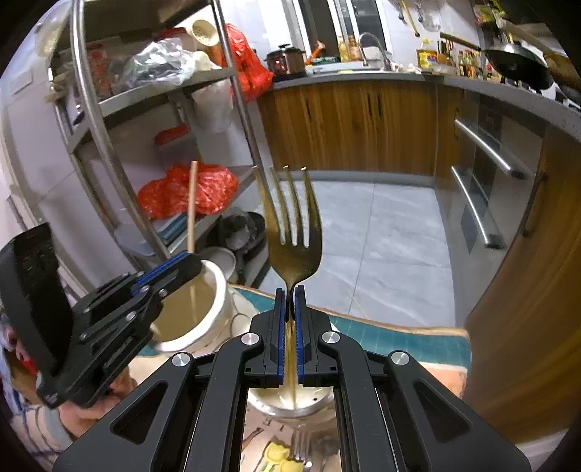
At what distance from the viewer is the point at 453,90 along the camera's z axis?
61.2 centimetres

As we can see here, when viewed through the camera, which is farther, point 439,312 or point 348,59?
point 348,59

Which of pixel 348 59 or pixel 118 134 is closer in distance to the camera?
pixel 118 134

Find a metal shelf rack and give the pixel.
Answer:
[91,120]

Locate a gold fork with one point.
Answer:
[295,259]

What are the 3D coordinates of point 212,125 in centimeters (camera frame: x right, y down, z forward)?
(-37.4, -55.2, 92.7)

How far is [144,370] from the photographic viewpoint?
0.24m

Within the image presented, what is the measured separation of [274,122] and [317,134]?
1.072 ft

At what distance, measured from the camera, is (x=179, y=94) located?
30.26 inches

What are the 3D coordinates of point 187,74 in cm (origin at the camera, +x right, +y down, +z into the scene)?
(-27.9, -45.0, 43.3)

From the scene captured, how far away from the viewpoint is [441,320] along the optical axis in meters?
0.69

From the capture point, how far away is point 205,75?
0.52 metres

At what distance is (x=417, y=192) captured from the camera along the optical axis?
1.32 metres

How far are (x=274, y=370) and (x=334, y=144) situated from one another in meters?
1.54

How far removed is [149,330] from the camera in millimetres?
105

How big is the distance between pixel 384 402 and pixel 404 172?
1.57 meters

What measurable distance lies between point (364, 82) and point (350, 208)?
2.641 ft

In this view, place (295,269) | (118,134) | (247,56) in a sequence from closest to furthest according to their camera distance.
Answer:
(295,269), (118,134), (247,56)

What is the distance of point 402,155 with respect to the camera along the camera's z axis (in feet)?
4.16

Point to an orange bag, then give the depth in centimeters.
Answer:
(215,188), 67.5 centimeters
